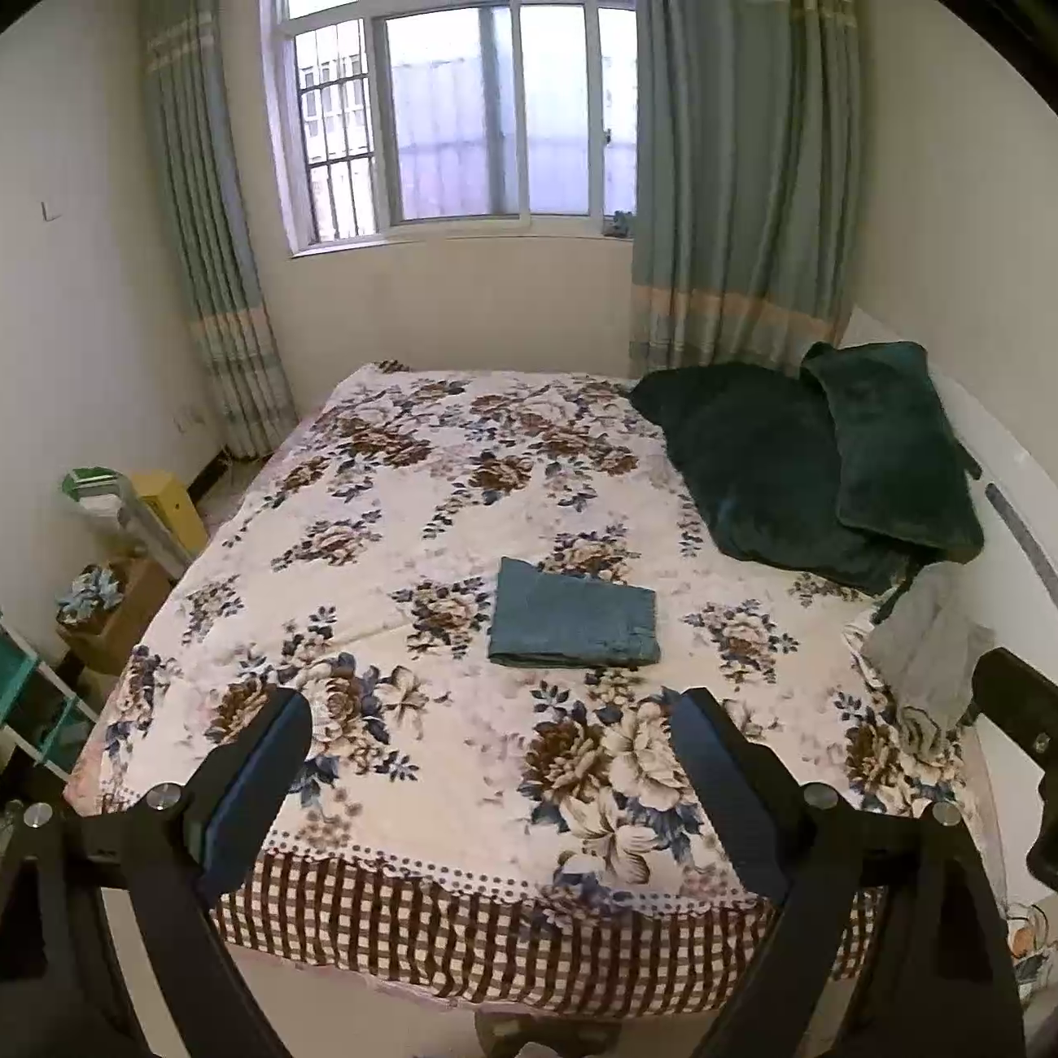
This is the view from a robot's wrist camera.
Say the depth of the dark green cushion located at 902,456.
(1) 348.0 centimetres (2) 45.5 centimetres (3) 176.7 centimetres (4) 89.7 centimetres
(4)
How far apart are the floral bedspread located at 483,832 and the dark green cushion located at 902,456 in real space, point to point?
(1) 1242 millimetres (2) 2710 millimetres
(1)
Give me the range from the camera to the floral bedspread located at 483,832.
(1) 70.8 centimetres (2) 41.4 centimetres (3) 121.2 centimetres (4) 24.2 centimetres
(1)
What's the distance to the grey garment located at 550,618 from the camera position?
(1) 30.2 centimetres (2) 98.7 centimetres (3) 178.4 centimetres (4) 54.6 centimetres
(2)
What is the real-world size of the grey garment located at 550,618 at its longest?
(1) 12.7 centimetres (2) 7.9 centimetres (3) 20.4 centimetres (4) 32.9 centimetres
(4)
